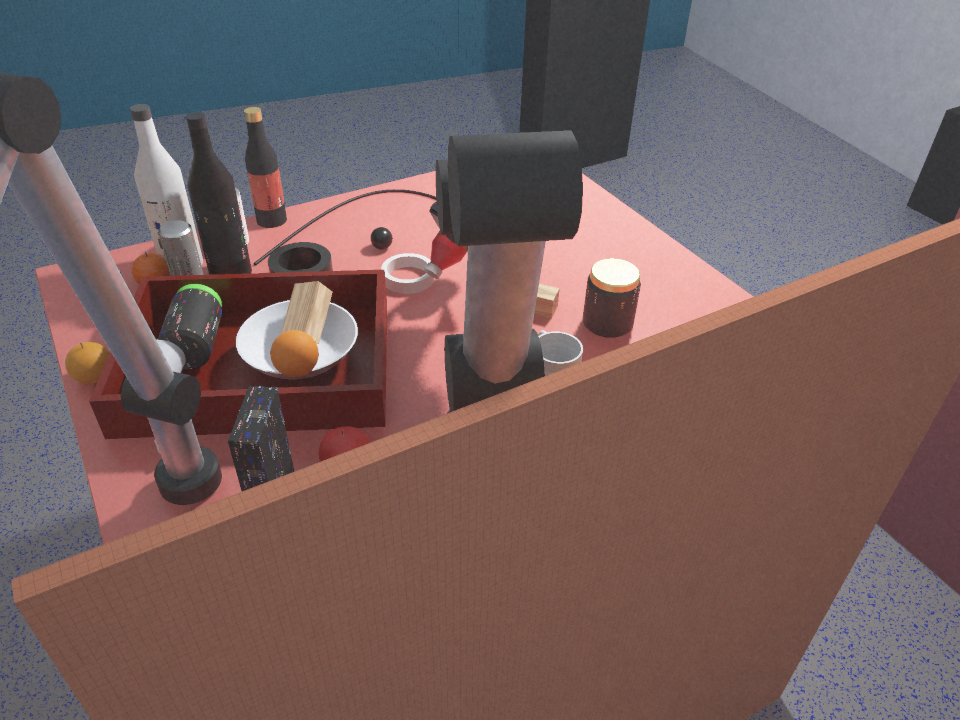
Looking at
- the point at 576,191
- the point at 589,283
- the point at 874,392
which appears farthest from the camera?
the point at 589,283

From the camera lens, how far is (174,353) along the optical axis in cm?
118.8

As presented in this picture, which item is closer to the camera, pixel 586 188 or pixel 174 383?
pixel 174 383

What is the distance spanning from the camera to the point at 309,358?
1.127 metres

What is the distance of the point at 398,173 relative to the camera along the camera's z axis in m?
3.598

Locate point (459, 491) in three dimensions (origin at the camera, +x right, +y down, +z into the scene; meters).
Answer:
(-0.018, 0.113, 0.676)

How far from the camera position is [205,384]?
3.988 feet

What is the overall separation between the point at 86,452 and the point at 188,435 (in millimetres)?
220

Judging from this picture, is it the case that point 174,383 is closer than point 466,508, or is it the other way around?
point 466,508

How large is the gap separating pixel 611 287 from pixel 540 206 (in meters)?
0.532

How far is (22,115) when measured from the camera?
642mm

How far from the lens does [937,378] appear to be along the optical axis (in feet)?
3.591

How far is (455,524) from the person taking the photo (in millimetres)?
703

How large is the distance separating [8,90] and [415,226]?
0.993m

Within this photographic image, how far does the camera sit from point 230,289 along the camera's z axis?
132.2 centimetres

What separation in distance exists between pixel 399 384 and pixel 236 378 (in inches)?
10.02

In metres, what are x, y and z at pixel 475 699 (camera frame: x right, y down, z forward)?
(-0.005, 0.407, 0.942)
